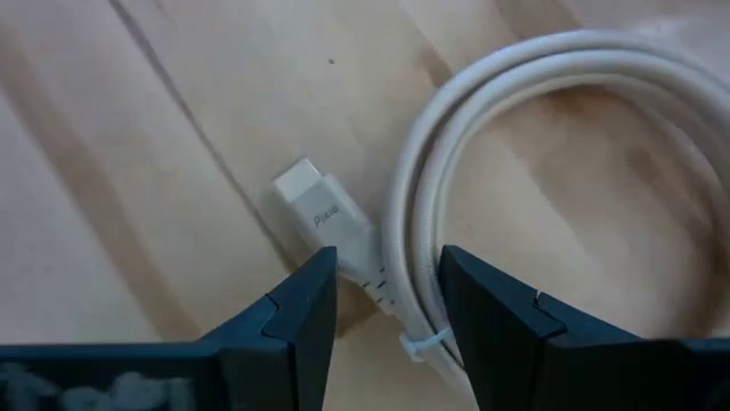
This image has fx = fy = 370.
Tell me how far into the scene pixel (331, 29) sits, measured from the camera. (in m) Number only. 0.133
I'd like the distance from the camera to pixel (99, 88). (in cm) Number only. 12.3
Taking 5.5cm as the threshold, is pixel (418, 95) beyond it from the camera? yes
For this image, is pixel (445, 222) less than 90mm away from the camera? no
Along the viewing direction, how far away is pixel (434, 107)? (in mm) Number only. 116
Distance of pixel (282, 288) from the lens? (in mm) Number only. 78
